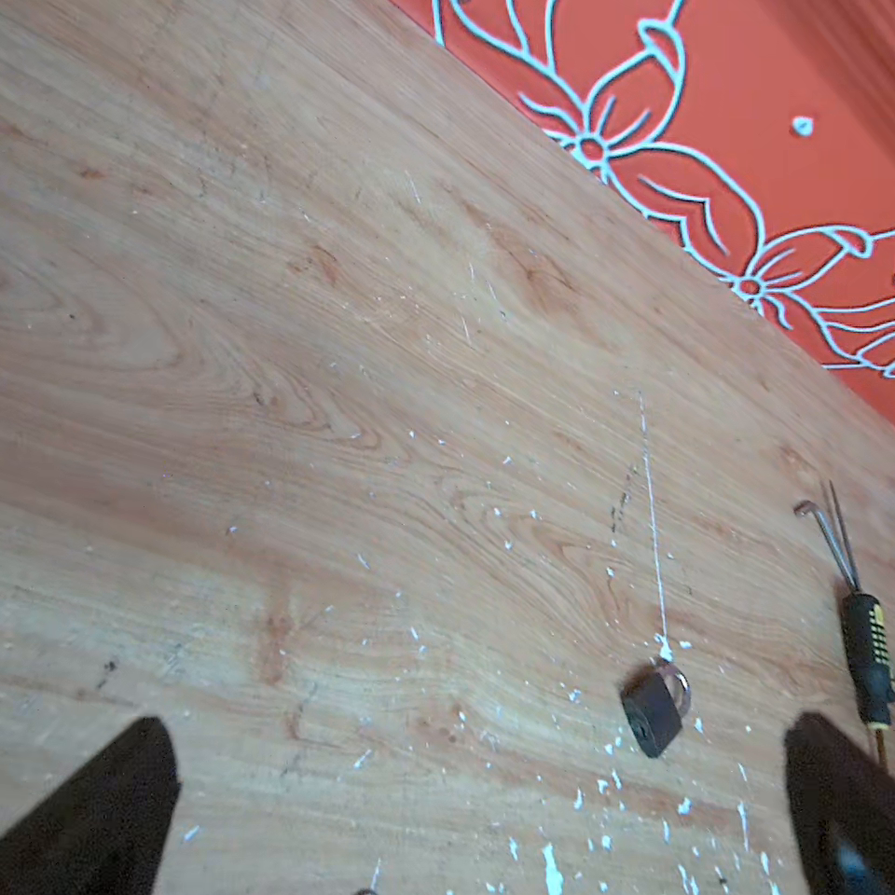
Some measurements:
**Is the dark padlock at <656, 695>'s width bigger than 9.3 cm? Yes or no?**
No

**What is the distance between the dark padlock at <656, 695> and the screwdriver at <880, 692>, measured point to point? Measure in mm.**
They're about 257 mm apart.

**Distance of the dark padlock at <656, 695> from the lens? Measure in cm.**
That's 35.4 cm.

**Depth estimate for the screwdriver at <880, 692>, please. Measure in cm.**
48.7 cm, roughly.

